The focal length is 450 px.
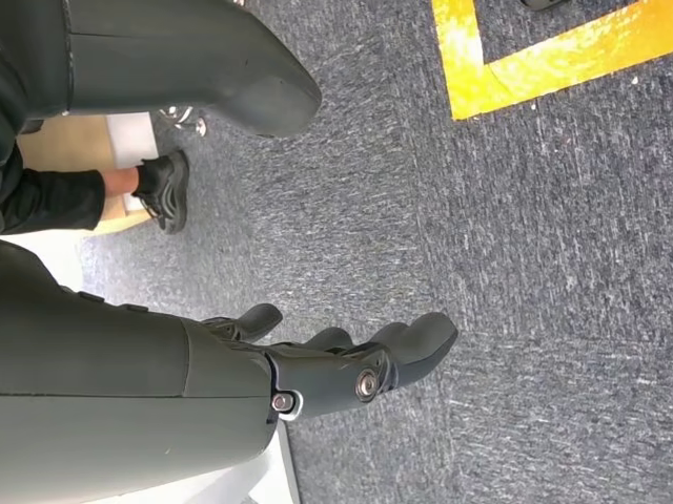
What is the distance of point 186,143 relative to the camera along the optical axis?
4.904 ft

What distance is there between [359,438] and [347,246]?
512 mm

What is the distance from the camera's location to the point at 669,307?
570 mm

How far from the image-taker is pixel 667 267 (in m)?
0.56

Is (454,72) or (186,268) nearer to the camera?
(454,72)

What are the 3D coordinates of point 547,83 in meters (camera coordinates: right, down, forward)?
(0.284, -0.228, 0.619)

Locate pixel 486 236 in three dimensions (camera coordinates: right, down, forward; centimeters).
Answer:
(24.2, -2.5, 74.0)

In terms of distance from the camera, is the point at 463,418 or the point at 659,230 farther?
the point at 463,418

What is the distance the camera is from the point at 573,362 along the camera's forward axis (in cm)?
67.7

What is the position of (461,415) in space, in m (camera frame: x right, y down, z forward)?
(0.238, 0.314, 0.870)

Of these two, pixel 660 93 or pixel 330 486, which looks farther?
pixel 330 486

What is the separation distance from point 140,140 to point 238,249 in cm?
53.3

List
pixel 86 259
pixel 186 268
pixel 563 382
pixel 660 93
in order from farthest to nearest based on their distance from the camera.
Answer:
pixel 86 259 → pixel 186 268 → pixel 563 382 → pixel 660 93

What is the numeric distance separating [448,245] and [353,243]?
24.7 cm

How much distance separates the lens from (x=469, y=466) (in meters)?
0.89

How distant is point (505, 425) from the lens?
79.7 cm

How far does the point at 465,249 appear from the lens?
776mm

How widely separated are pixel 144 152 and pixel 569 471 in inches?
58.08

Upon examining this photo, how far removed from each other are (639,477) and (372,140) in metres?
0.69

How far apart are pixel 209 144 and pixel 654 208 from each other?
1.16 metres

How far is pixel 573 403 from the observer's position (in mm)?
692

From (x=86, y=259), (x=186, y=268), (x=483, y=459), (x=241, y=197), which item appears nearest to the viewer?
(x=483, y=459)

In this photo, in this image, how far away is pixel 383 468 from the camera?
1.10 m
